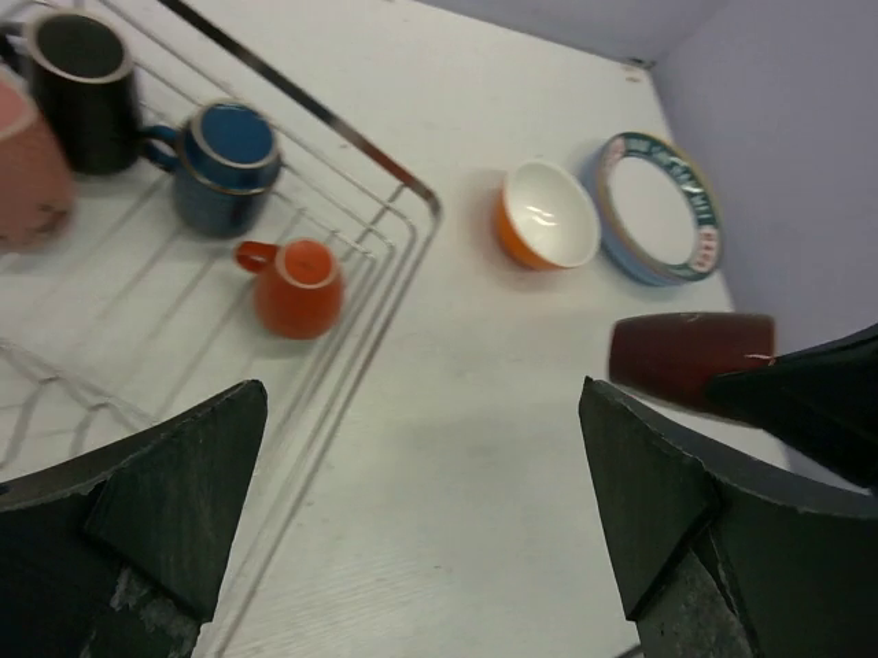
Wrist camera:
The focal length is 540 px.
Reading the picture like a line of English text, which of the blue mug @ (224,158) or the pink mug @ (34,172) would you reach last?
the blue mug
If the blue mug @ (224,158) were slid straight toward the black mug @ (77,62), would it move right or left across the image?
left
